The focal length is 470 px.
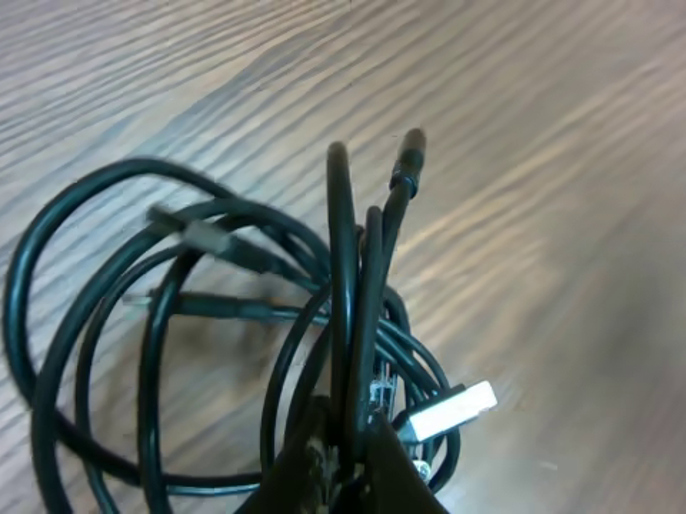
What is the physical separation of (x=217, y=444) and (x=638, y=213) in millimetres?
285

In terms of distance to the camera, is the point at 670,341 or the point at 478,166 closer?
the point at 478,166

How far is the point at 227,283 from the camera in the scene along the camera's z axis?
8.16 inches

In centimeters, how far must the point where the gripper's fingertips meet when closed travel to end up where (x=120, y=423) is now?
13.1

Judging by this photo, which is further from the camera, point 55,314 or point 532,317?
point 532,317

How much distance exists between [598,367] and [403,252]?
13.7cm

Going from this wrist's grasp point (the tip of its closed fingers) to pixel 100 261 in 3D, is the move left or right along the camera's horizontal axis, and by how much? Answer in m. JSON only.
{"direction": "left", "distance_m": 0.101}

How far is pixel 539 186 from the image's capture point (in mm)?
273

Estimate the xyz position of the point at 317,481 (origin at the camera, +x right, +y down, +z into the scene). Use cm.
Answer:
(-0.3, 3.0, 6.2)

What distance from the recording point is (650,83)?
0.321 m

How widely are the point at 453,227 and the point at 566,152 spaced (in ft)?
0.329

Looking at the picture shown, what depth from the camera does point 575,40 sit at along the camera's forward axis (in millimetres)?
305

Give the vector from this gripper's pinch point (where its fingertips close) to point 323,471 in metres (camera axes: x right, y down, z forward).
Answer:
(-0.004, -0.003, -0.029)

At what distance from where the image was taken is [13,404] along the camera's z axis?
0.175m

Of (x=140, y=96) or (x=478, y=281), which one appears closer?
(x=140, y=96)

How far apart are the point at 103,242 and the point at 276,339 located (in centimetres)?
8.4

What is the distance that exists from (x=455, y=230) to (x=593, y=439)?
0.462 feet

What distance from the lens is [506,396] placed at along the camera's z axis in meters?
0.241

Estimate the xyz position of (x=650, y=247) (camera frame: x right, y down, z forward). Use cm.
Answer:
(19.9, -0.6, 29.3)

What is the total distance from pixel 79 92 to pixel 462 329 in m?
0.211

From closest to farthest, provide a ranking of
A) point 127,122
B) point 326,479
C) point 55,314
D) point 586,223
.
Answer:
point 326,479 → point 55,314 → point 127,122 → point 586,223

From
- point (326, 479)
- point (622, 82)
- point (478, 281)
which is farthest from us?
point (622, 82)

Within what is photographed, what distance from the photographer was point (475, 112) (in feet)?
0.879

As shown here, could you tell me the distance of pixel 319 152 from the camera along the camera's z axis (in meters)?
0.233

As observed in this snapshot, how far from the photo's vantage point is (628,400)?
26.6cm

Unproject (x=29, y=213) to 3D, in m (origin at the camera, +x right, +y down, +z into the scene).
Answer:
(-0.127, -0.018, 0.189)

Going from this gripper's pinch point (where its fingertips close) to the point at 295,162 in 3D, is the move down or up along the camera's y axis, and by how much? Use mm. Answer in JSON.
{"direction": "up", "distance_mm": 80}
